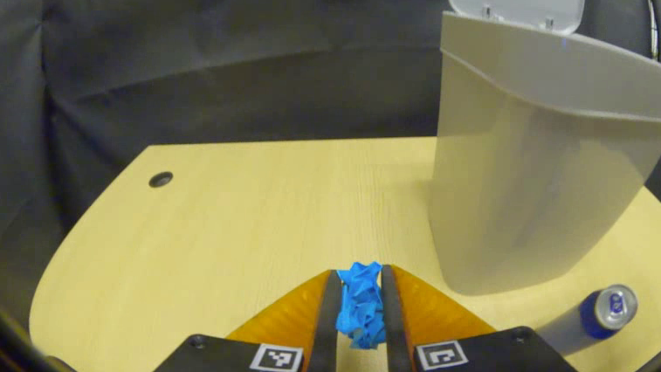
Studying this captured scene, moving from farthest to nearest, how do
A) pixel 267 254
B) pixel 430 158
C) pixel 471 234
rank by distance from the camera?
pixel 430 158 → pixel 267 254 → pixel 471 234

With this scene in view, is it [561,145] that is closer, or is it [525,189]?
[561,145]

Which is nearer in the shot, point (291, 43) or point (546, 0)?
point (546, 0)

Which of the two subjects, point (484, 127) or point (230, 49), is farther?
point (230, 49)

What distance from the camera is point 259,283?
0.308m

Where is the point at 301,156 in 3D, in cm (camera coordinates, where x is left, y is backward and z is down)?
(5.4, -51.6, -6.1)

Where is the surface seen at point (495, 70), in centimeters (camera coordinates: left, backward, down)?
(-9.6, -12.9, -7.4)

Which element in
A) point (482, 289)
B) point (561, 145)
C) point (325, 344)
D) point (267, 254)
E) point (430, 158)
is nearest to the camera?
point (325, 344)

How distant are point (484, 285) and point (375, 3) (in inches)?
22.83

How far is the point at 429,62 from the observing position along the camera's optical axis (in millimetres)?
529

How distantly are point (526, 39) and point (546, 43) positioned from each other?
1.2 centimetres

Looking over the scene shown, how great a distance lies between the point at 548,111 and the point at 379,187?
0.331 m

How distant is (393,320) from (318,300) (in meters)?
0.036

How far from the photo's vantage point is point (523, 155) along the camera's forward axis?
0.438 feet

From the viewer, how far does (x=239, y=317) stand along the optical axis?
270 mm

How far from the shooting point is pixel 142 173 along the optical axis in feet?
1.649

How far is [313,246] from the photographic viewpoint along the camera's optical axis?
350 mm

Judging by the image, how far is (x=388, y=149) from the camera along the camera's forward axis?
51.4 cm

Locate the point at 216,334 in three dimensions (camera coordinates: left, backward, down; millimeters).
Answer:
(128, -250, 190)

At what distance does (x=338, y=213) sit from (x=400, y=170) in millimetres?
145

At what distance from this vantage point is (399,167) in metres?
0.468

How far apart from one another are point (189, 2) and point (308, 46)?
310 millimetres

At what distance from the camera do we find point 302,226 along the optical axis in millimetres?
379
